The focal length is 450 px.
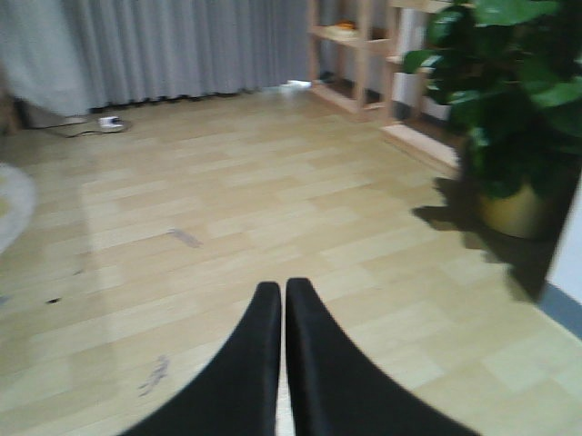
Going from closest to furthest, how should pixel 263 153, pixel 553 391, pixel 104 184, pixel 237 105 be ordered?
1. pixel 553 391
2. pixel 104 184
3. pixel 263 153
4. pixel 237 105

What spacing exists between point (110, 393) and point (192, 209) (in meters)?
0.917

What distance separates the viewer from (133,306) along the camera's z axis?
4.688 ft

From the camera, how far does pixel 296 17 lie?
334.0cm

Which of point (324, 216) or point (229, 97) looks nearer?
point (324, 216)

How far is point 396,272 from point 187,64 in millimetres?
2236

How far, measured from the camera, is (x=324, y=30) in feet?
9.889

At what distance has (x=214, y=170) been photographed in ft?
7.513

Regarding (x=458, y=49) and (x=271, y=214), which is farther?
(x=271, y=214)

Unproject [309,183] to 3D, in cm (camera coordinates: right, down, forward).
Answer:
(13.3, -7.6, 215.9)

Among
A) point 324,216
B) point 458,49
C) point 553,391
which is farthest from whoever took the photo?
point 324,216

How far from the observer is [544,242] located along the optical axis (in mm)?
1725

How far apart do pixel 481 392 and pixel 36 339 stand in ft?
4.028

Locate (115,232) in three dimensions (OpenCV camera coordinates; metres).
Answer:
(-0.663, 0.132, 1.797)

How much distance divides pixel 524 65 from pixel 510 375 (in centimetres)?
85.6

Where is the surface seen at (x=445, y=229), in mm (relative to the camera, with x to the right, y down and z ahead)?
(655, 119, 1820)

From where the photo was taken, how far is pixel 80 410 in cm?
110.9

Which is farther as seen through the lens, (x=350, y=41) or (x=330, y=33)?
(x=330, y=33)

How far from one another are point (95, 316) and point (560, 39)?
1.620 meters

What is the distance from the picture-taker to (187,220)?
6.151 ft

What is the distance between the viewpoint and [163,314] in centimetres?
139.7

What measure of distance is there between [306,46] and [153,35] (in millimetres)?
1149

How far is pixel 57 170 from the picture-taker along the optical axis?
2288 millimetres
